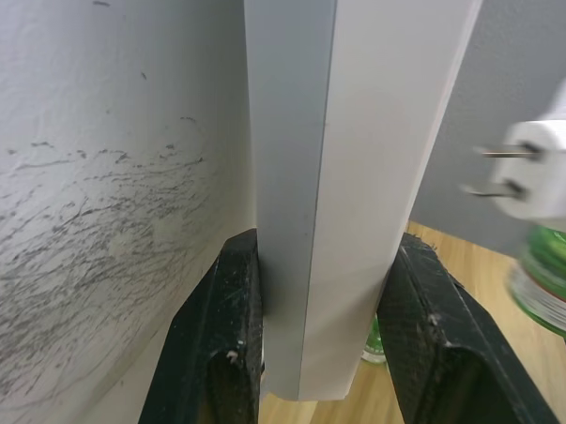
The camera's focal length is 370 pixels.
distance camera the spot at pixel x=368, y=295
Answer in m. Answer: 0.079
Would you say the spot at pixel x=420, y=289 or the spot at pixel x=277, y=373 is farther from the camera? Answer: spot at pixel x=277, y=373
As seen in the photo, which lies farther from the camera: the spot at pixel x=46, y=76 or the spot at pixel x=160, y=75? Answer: spot at pixel x=160, y=75
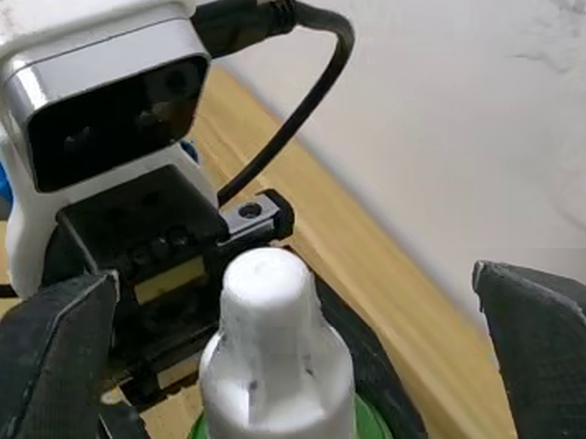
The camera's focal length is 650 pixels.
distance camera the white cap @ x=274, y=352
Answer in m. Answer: 0.108
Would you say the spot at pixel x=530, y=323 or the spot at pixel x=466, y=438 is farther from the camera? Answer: spot at pixel x=466, y=438
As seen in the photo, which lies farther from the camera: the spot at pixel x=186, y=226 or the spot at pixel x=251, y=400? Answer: spot at pixel x=186, y=226
